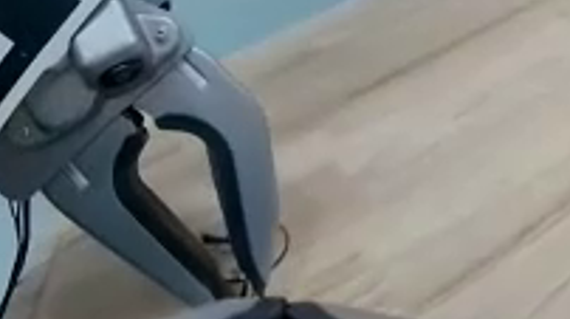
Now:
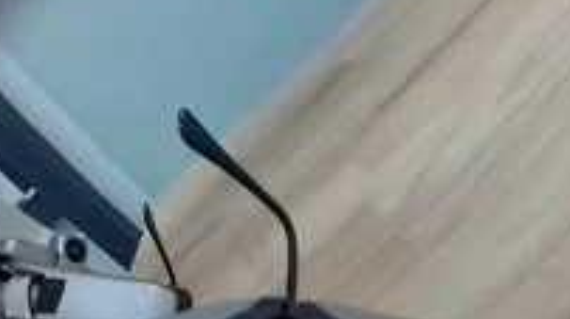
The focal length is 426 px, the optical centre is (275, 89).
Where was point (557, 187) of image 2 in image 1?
[485, 183]
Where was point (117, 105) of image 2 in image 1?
hidden
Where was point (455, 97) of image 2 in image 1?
[418, 104]
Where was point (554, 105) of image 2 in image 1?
[495, 132]
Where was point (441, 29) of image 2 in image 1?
[415, 49]
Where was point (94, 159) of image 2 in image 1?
hidden
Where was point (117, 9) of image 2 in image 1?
out of view
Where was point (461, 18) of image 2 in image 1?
[434, 46]
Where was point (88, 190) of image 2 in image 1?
hidden
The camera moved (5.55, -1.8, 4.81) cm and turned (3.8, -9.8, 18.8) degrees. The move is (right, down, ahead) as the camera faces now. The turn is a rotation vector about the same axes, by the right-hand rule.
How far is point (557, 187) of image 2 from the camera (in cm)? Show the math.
Match in image 1: (485, 183)
Lens distortion: too large to triangulate
Depth ~ 14.6 cm
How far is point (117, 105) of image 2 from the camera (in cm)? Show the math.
Match in image 1: hidden, so can't triangulate
Depth ~ 107.2 cm
